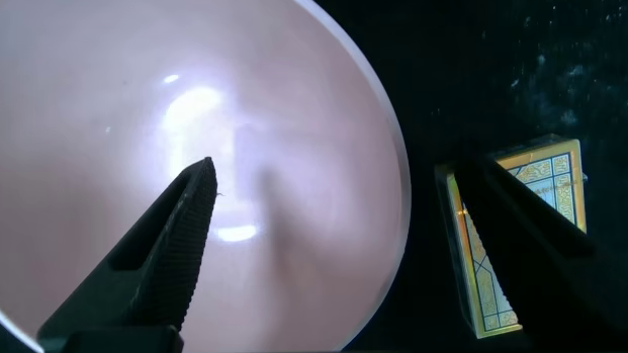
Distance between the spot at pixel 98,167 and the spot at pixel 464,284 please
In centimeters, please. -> around 19.3 cm
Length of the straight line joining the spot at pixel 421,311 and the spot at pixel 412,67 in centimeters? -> around 13.7 cm
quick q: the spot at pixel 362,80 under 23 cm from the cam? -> yes
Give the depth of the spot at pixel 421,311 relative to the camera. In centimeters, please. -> around 19.2 cm
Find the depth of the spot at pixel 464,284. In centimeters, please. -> around 17.2 cm
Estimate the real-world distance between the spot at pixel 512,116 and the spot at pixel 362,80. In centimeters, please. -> around 10.7 cm
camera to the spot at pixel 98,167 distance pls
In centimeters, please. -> around 15.4 cm
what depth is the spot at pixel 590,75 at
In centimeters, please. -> around 15.8 cm
